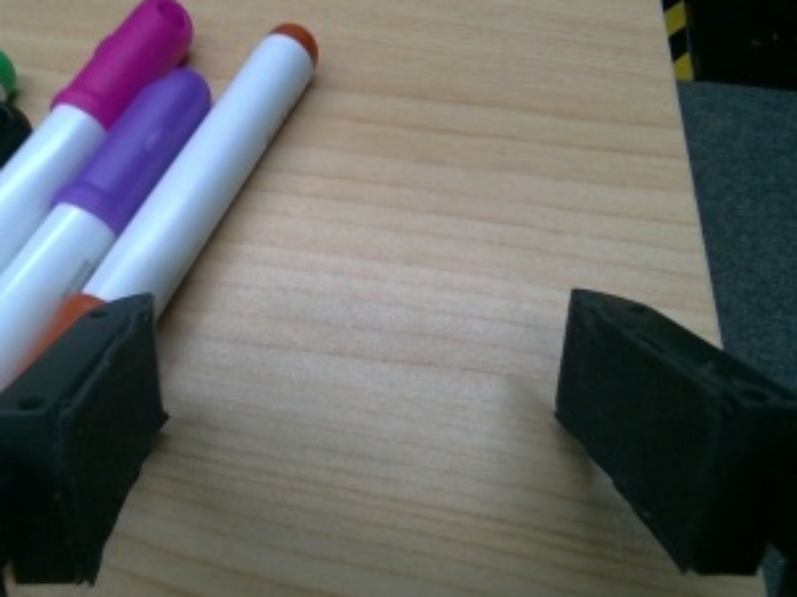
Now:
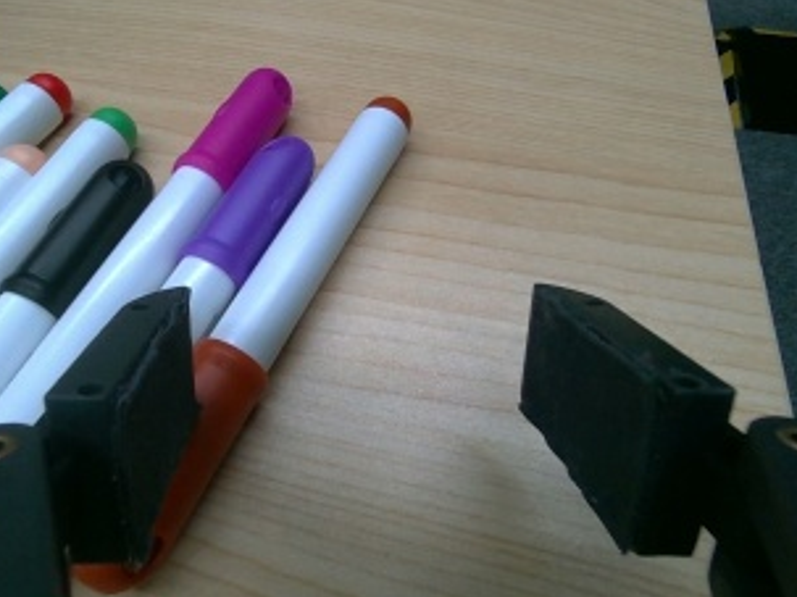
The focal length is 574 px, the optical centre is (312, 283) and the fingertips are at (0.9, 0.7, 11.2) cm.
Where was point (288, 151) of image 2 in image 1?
[180, 87]
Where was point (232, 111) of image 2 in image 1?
[119, 44]
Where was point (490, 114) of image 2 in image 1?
[415, 46]
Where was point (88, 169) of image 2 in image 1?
out of view
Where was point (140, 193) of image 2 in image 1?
[12, 136]
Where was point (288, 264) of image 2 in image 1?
[175, 211]
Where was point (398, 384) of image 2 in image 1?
[309, 340]
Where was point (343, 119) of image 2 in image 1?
[245, 52]
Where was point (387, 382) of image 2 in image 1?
[297, 338]
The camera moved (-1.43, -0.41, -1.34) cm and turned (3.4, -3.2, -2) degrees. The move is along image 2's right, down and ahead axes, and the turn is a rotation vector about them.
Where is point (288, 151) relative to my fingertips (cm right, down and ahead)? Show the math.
Match in image 1: (180, 87)
Lens distortion: small
With the camera's turn undone = (180, 87) rotated by (-3.4, 3.2, 2) degrees = (222, 122)
Parallax in x = 222 − 288 = -66 px
Pixels from centre = 222 − 312 = -90 px
Depth = (focal length × move right − pixels from centre × move ahead) ÷ parallax = (574 × (-1.43) − (-90) × (-1.34)) ÷ (-66) = (-820.82 − 120.6) ÷ (-66) = -941.42 ÷ (-66) = 14.3 cm
Right of the camera = (x − centre x) × depth ÷ focal length = (288 − 312) × 14.3 ÷ 574 = -0.6 cm
Down from the camera = (y − centre y) × depth ÷ focal length = (151 − 283) × 14.3 ÷ 574 = -3.3 cm
Offset = (right, down, depth) − fingertips = (-0.6, -3.3, 14.3) − (0.9, 0.7, 11.2) = (-1.5, -4.0, 3.1) cm
Between the fingers? no
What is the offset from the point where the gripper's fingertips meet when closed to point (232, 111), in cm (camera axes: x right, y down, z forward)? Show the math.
Match in image 1: (119, 44)
Lens distortion: small
With the camera's turn undone = (119, 44) rotated by (-3.4, 3.2, 2) degrees = (165, 81)
Parallax in x = 165 − 232 = -67 px
Pixels from centre = 165 − 312 = -147 px
Depth = (focal length × move right − pixels from centre × move ahead) ÷ parallax = (574 × (-1.43) − (-147) × (-1.34)) ÷ (-67) = (-820.82 − 196.98) ÷ (-67) = -1017.8 ÷ (-67) = 15.2 cm
Right of the camera = (x − centre x) × depth ÷ focal length = (232 − 312) × 15.2 ÷ 574 = -2.1 cm
Down from the camera = (y − centre y) × depth ÷ focal length = (111 − 283) × 15.2 ÷ 574 = -4.6 cm
Offset = (right, down, depth) − fingertips = (-2.1, -4.6, 15.2) − (0.9, 0.7, 11.2) = (-3.0, -5.3, 4.0) cm
Between the fingers? no
